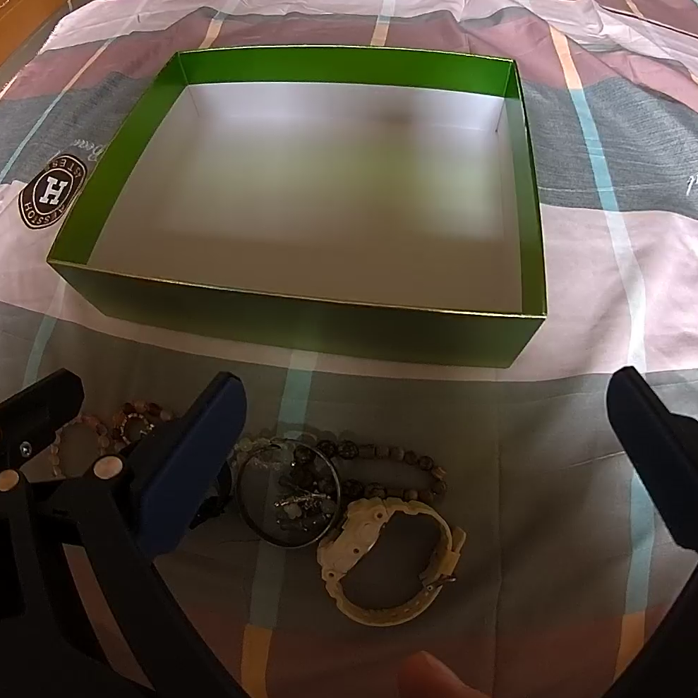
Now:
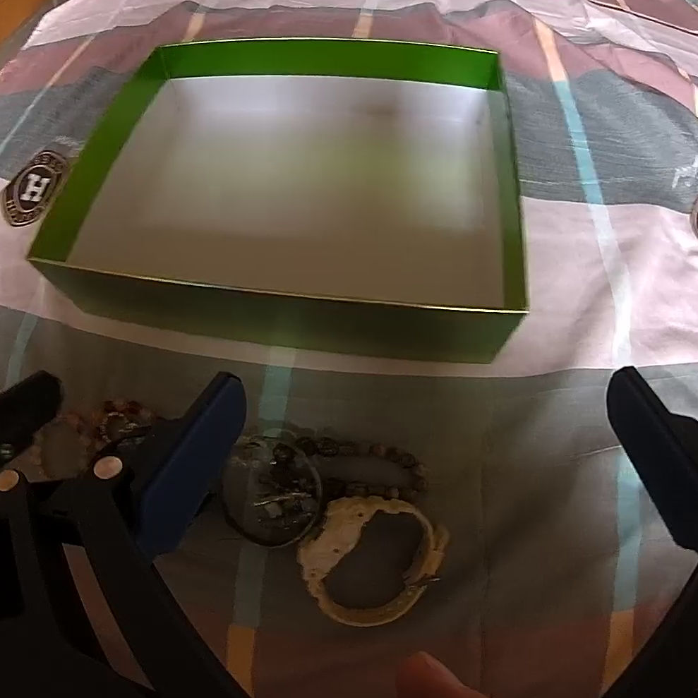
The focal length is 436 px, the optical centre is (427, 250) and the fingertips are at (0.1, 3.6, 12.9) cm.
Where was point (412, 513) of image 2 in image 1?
[431, 514]
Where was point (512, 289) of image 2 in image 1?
[530, 295]
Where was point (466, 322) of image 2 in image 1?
[484, 327]
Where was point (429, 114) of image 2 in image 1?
[446, 122]
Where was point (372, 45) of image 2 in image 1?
[388, 53]
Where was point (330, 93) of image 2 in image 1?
[347, 100]
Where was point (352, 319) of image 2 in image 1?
[371, 323]
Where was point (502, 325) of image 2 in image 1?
[521, 330]
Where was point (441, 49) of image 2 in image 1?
[457, 57]
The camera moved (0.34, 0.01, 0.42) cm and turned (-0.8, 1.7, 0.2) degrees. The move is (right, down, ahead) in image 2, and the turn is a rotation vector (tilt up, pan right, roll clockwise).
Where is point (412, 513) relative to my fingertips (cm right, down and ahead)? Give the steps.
In image 1: (431, 514)
Lens distortion: too large to triangulate
Depth ≈ 17.5 cm
Right of the camera ≈ -0.7 cm
Down from the camera ≈ 12.1 cm
Offset = (right, down, depth) - fingertips = (-0.7, 12.1, 17.5) - (0.1, 3.6, 12.9) = (-0.8, 8.5, 4.6) cm
Between the fingers? no
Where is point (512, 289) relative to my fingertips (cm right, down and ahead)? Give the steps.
In image 1: (530, 295)
Lens distortion: small
Corrected for the turn = (530, 295) rotated by (0.8, -1.7, -0.2) degrees = (516, 288)
Disparity in x = 516 - 512 = 4 px, too small to triangulate
Depth ≈ 20.8 cm
Right of the camera = (x - centre x) * depth / focal length = (512 - 427) * 20.8 / 436 = 4.1 cm
Down from the camera = (y - centre y) * depth / focal length = (289 - 250) * 20.8 / 436 = 1.9 cm
Offset = (right, down, depth) - fingertips = (4.1, 1.9, 20.8) - (0.1, 3.6, 12.9) = (4.0, -1.7, 7.9) cm
Between the fingers? no
